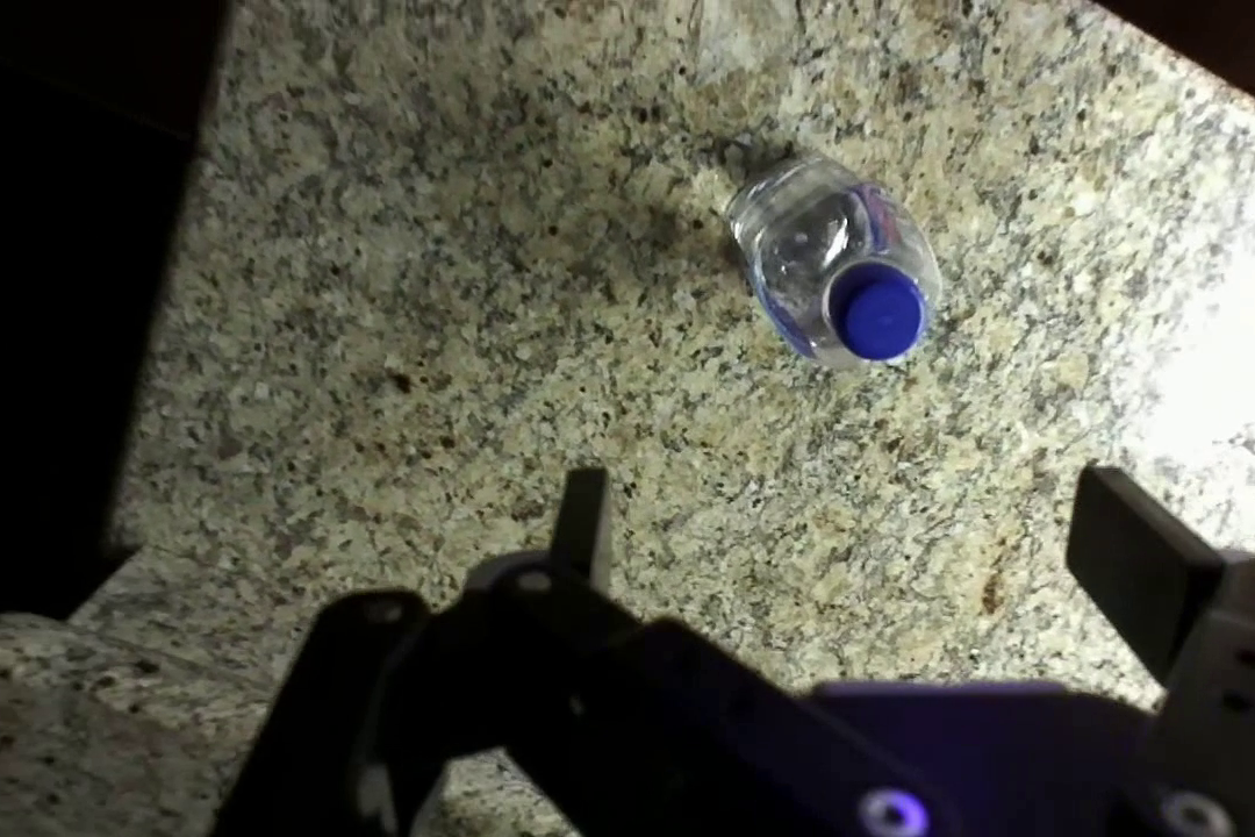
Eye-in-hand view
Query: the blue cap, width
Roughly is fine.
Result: 31 mm
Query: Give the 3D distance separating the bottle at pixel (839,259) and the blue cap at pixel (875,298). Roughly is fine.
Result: 39 mm
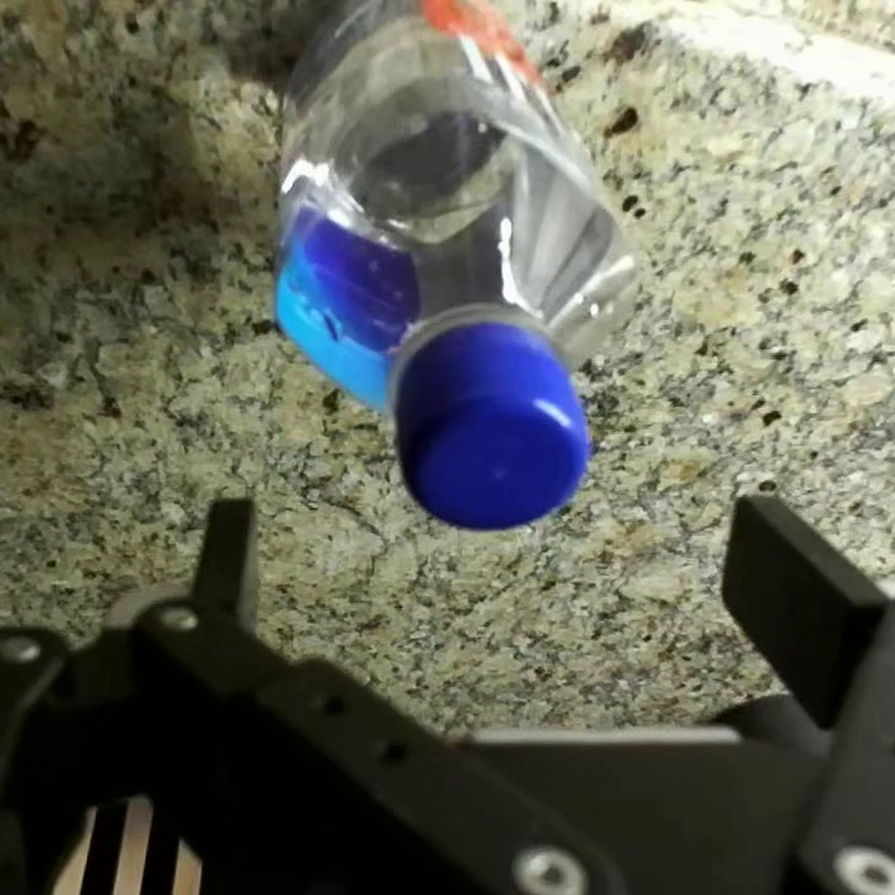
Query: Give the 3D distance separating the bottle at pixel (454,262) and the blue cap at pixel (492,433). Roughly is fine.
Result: 42 mm
